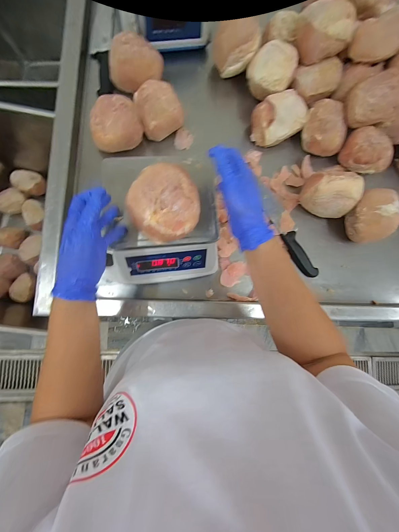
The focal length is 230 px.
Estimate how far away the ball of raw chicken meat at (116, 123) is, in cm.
53.5
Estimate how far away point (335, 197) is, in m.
0.531
